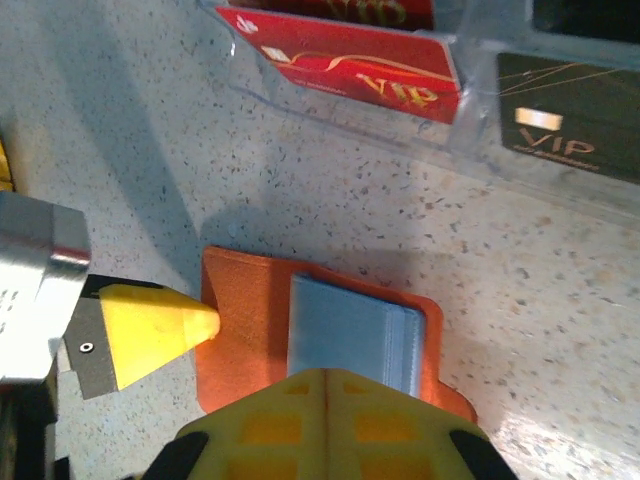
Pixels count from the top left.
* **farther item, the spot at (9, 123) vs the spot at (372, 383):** spot at (9, 123)
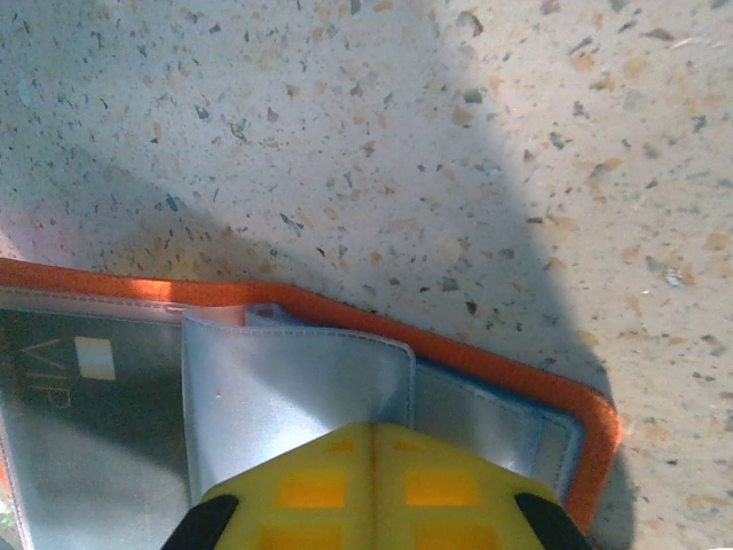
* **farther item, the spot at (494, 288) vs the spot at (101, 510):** spot at (101, 510)
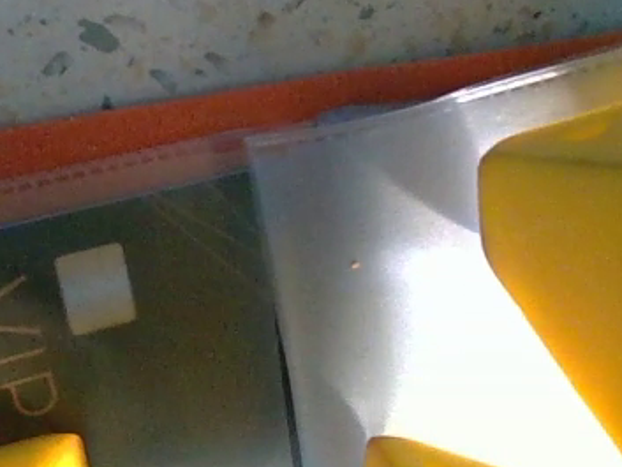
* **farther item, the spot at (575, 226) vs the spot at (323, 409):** spot at (323, 409)
